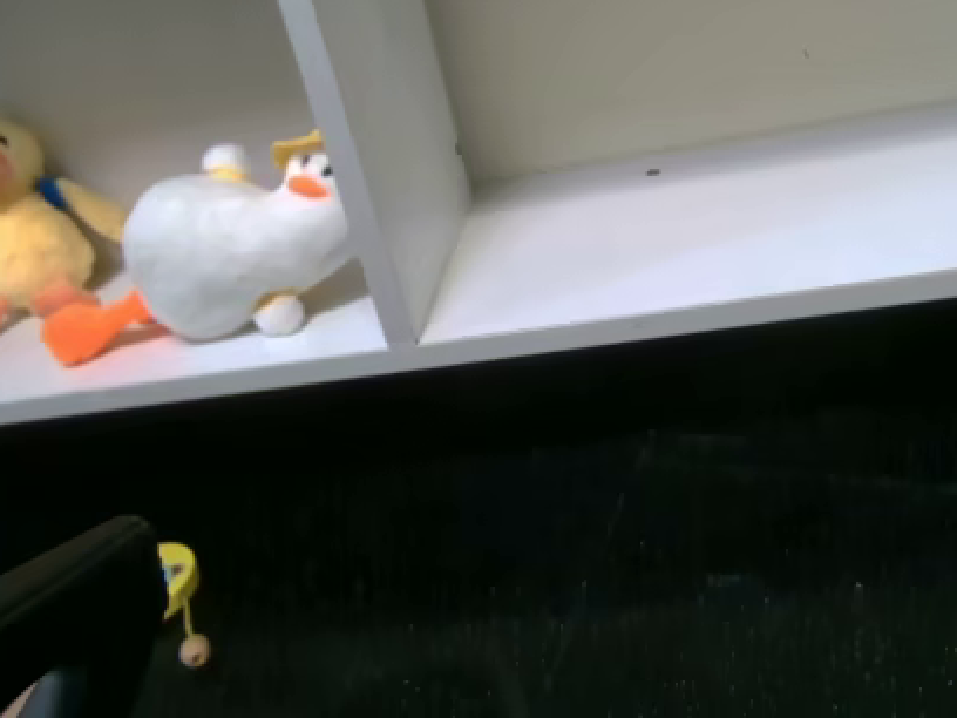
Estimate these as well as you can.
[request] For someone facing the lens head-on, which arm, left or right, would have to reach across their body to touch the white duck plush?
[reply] left
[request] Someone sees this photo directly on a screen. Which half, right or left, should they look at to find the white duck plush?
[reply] left
